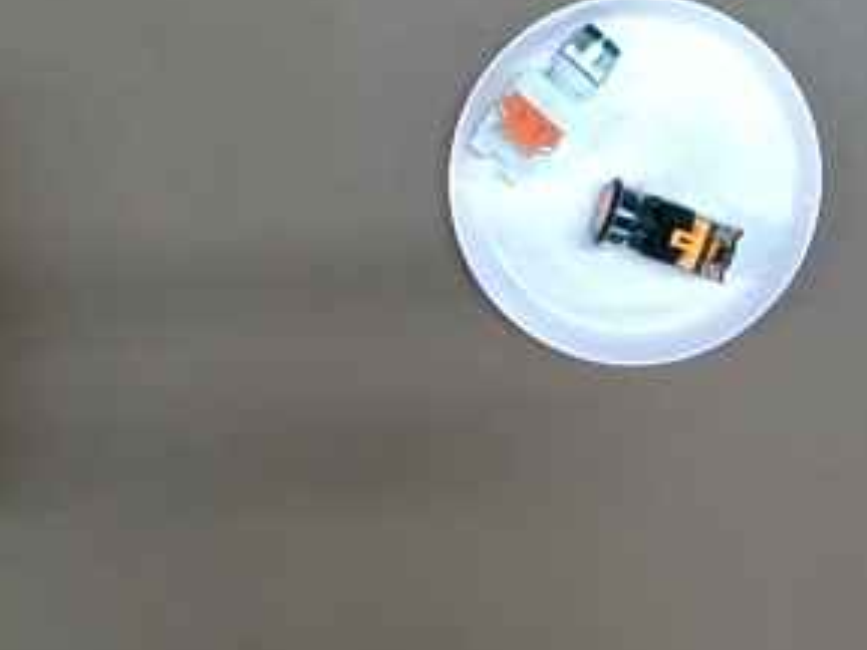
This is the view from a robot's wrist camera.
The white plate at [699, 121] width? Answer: approximately 18.5 cm
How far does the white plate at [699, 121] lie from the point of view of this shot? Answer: approximately 58.8 cm
